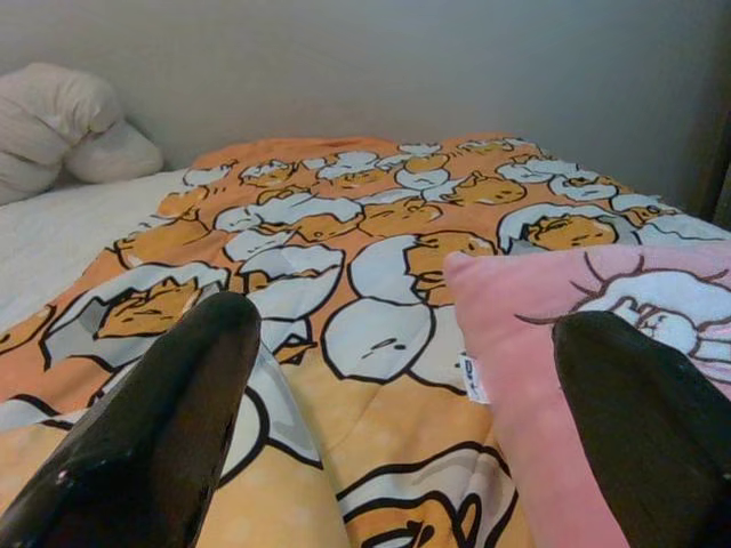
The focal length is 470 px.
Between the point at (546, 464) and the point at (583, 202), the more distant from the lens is the point at (583, 202).
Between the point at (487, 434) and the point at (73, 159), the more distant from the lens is the point at (73, 159).
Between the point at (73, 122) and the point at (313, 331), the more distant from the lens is the point at (73, 122).
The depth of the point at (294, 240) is 65.5 cm.
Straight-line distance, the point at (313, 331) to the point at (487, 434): 19.7 cm.
